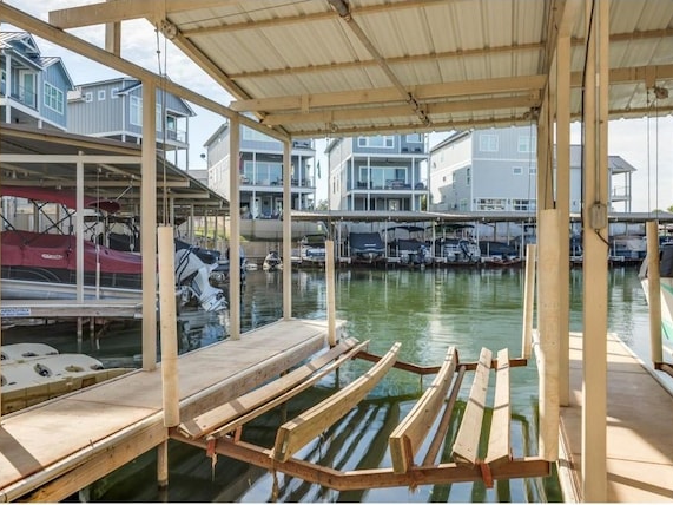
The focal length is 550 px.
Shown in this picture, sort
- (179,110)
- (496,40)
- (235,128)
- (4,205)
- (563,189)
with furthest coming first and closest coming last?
(179,110) → (4,205) → (235,128) → (496,40) → (563,189)

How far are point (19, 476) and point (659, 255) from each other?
248 inches

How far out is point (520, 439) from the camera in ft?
17.2

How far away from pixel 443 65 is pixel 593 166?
4.22m

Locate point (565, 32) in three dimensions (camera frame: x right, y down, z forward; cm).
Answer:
(174, -168, 420)

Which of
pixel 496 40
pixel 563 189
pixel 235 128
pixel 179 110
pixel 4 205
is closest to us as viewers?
pixel 563 189

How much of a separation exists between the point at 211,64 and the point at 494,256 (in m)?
27.1

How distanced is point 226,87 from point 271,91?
68 centimetres

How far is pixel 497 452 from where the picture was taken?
349cm

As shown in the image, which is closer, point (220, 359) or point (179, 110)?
point (220, 359)

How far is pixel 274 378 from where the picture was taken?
6556mm

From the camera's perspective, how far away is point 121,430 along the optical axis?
3788 millimetres

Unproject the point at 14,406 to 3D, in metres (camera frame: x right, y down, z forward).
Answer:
(-3.00, 1.43, 5.08)

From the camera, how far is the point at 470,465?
11.2 ft

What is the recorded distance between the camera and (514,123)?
27.3ft

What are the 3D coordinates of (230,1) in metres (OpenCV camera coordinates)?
(-0.87, -2.05, 4.47)

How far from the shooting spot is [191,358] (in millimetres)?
6133

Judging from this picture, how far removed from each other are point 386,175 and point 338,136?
28.3 m

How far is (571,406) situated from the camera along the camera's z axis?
4.55 metres

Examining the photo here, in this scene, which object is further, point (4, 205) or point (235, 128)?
point (4, 205)

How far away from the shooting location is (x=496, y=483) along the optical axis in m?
4.42

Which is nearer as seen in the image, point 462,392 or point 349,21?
point 349,21

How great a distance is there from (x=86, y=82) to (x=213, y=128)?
468 inches
